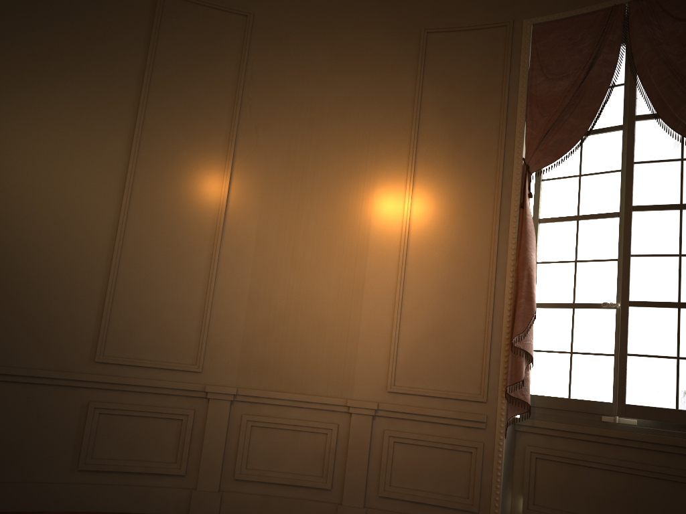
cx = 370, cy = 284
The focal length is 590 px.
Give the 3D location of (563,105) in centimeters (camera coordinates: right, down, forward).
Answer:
(132, -122, 405)

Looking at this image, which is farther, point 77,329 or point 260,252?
point 260,252

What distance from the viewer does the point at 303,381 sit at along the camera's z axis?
428cm

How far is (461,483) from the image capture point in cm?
395

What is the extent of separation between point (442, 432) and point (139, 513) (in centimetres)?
211

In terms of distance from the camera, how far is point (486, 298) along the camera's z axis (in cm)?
412

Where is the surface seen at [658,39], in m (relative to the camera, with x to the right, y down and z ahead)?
(1.87, -1.59, 3.85)

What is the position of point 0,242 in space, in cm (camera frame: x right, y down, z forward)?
(-239, -27, 383)

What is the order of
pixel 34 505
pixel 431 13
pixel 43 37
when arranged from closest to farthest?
pixel 34 505 < pixel 43 37 < pixel 431 13

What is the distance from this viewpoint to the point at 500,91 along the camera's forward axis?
4.36 meters

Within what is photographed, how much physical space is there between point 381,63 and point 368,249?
149 cm

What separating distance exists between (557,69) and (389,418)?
2723 mm

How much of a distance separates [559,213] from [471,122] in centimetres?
93

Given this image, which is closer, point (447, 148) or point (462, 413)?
point (462, 413)

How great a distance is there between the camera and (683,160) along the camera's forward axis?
374cm

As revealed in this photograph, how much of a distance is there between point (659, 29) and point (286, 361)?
132 inches

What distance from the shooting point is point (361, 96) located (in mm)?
4618

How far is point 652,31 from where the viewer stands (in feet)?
12.7

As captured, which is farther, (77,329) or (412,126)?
(412,126)

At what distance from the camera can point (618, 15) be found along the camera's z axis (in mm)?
4037

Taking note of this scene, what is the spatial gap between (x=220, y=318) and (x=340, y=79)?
2068 mm

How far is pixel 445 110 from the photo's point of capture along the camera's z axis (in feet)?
14.7

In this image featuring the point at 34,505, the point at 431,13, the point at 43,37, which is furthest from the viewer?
the point at 431,13
